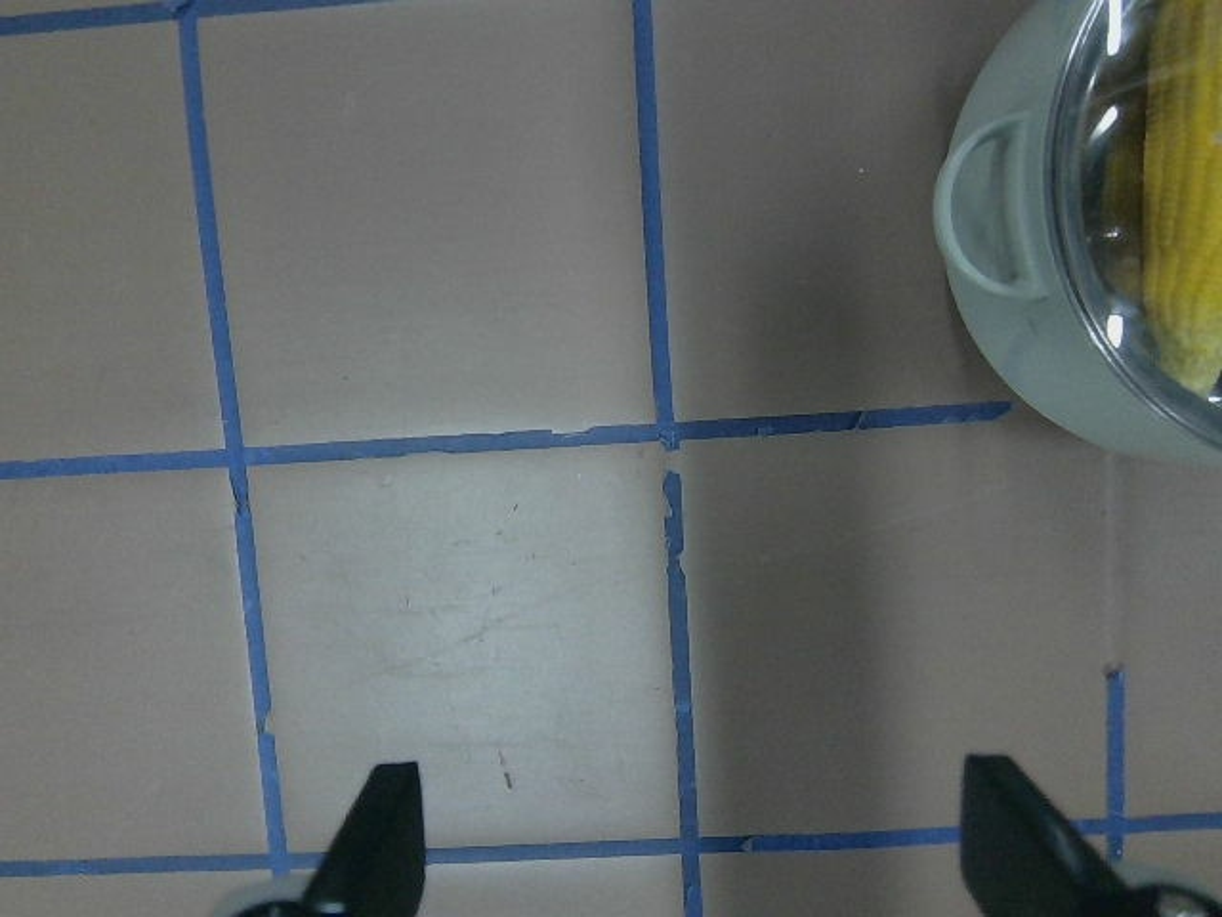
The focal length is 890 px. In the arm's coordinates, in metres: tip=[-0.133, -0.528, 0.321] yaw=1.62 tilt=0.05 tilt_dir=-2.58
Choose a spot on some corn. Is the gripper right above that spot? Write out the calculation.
Corn: at (1180, 258)
Going straight down, the gripper lands at: (658, 524)
Gap right in the image ≈ 0.225 m
Gap up in the image ≈ 0.124 m
Image right, in the arm's axes = (cos(yaw), sin(yaw)) = (cos(1.62), sin(1.62)) = (-0.049, 0.999)
Image up, in the arm's axes = (-sin(yaw), cos(yaw)) = (-0.999, -0.049)
Move = gap right × image right + gap up × image up = 0.225 × (-0.049, 0.999) + 0.124 × (-0.999, -0.049) = (-0.135, 0.219) m
Target = tip + move = (-0.133, -0.528) + (-0.135, 0.219) = (-0.268, -0.309) m
Distance to move = √((-0.135)² + 0.219²) = 0.257 m
Lined up (within 0.02 m)? 0.257 ≥ 0.02, so no
